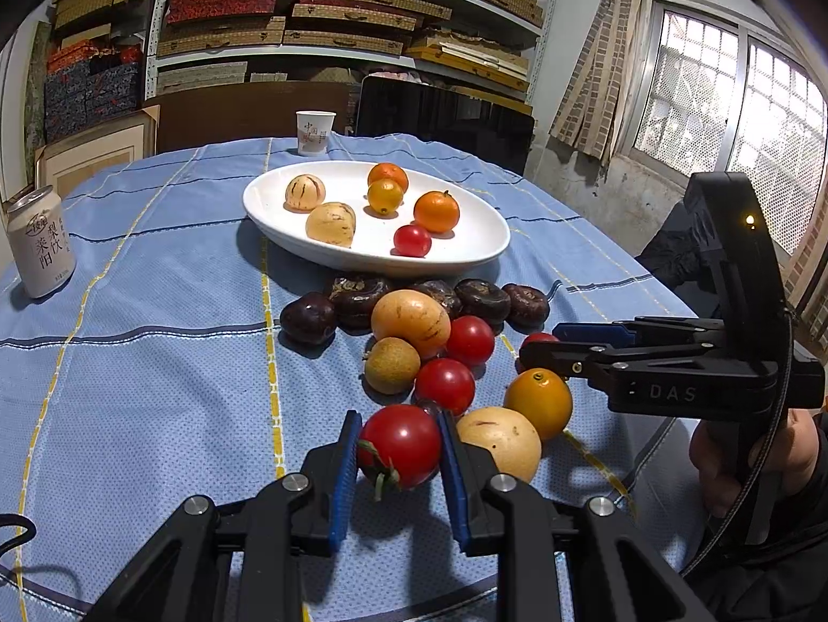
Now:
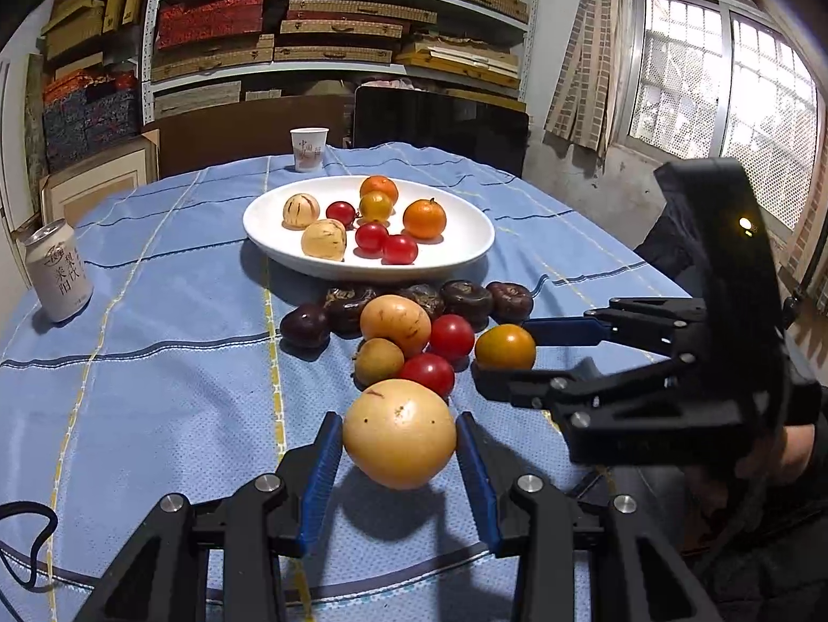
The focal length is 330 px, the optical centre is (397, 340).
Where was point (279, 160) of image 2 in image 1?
[281, 142]
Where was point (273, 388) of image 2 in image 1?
[269, 387]
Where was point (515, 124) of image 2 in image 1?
[518, 128]
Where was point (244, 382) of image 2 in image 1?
[237, 378]
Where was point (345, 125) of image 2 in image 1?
[349, 114]
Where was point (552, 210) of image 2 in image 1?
[560, 215]
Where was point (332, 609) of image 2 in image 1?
out of view
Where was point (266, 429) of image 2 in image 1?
[262, 435]
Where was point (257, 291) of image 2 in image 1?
[254, 276]
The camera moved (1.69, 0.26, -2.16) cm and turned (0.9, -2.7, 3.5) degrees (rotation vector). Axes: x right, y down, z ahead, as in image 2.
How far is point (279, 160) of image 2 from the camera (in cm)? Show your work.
In image 1: (281, 142)
Lens distortion: too large to triangulate
Depth ≈ 60.3 cm
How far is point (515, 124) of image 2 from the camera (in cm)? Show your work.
In image 1: (518, 128)
Lens distortion: too large to triangulate
Depth ≈ 145.4 cm
